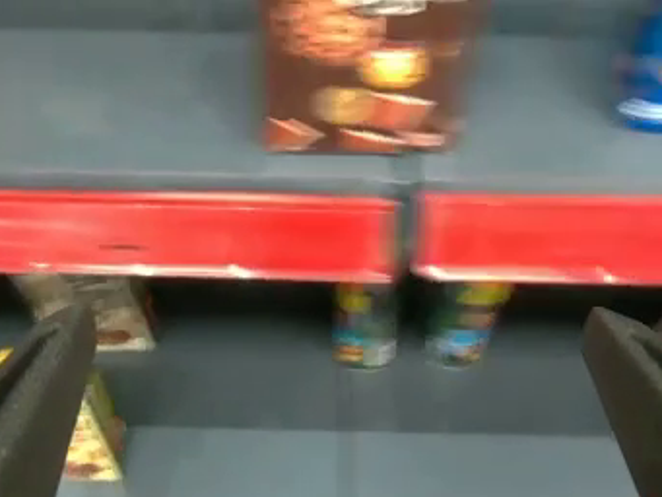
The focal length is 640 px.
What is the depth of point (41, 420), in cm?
9.7
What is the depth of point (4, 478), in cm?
8.4
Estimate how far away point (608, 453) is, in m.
0.629
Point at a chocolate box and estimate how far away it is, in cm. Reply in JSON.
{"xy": [367, 53], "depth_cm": 27.5}
